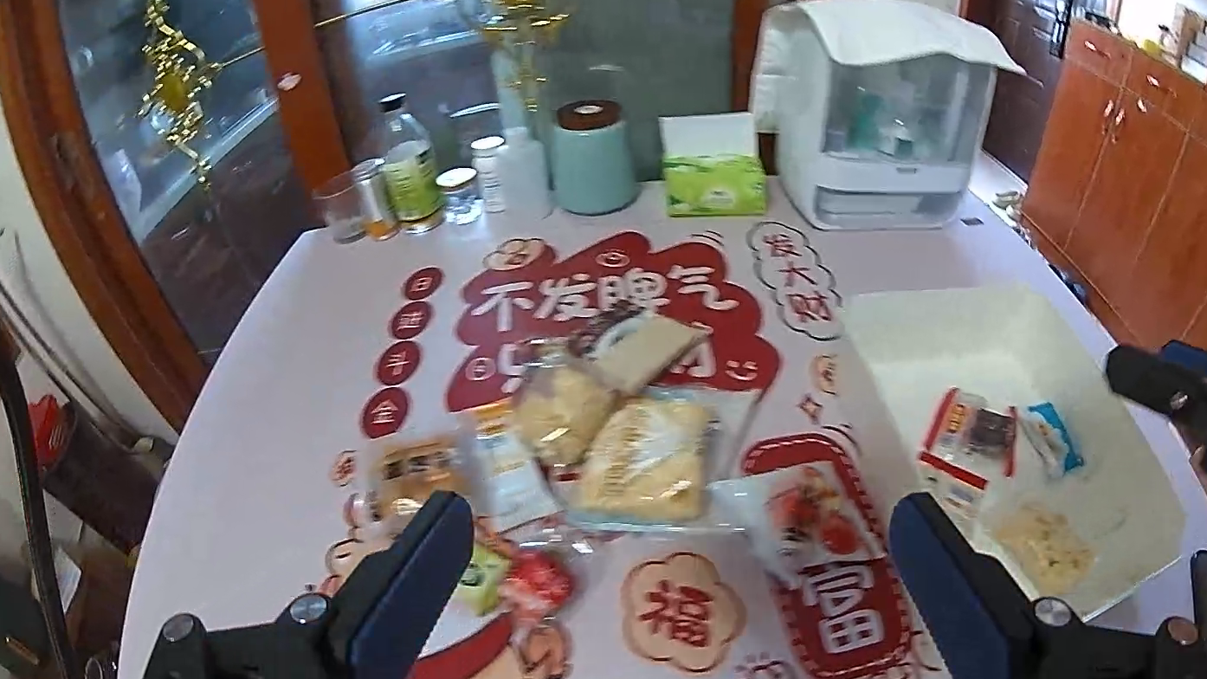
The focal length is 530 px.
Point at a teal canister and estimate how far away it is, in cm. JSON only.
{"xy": [594, 169], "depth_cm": 64.7}
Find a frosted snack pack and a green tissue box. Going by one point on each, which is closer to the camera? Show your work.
Frosted snack pack: at (797, 516), depth ≈ 33.5 cm
Green tissue box: at (700, 184), depth ≈ 65.4 cm
Depths: 33.5 < 65.4
Answer: frosted snack pack
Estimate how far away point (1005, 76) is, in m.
2.370
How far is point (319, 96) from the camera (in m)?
0.577
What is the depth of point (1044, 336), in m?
0.450
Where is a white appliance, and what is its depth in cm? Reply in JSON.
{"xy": [874, 90], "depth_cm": 54.1}
